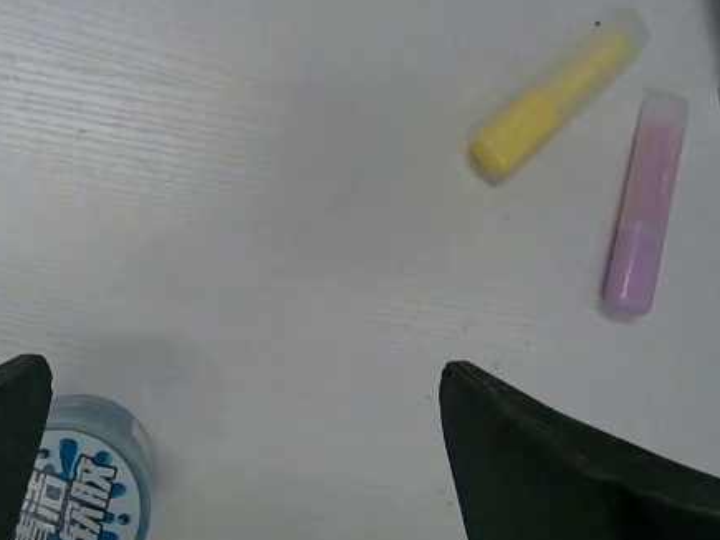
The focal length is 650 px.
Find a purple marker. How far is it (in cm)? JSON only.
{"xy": [662, 120], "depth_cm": 33.8}
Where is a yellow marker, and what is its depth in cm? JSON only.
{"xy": [611, 47], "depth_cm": 33.1}
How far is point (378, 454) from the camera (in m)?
0.314
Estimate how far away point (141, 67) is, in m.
0.298
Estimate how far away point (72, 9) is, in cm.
29.3
